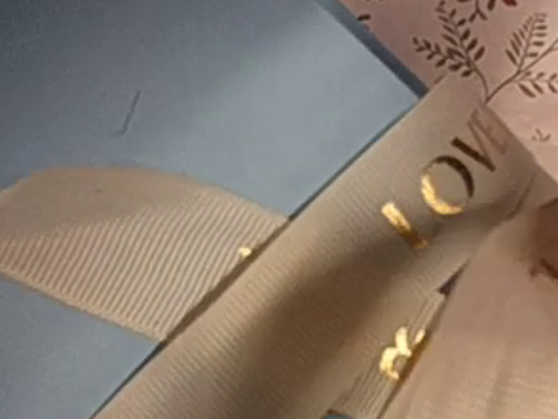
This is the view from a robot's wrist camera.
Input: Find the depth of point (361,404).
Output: 10.4 cm
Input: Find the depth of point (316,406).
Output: 10.1 cm
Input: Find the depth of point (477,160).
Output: 11.5 cm
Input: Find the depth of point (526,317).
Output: 8.0 cm
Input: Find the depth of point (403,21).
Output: 22.1 cm
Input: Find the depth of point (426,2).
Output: 22.7 cm
